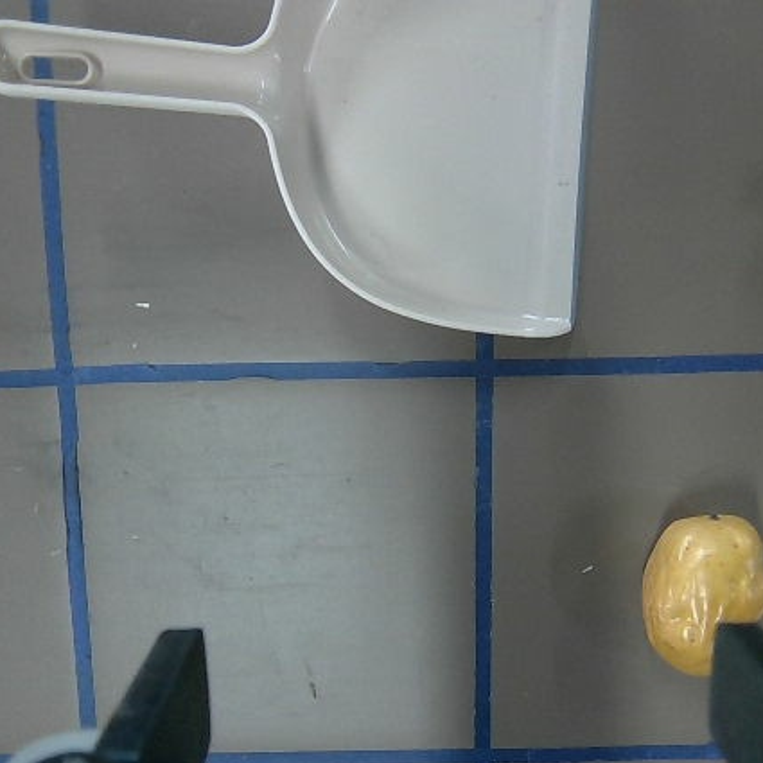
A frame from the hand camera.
If I want the fingers aimed exactly at the dustpan handle at (99, 81), how do I shift them without going forward? Roughly is fine.
left 15 cm, up 15 cm
How far in the gripper's pointing direction does the dustpan handle at (99, 81) lie beyond the fingertips? Roughly is fine.
approximately 26 cm
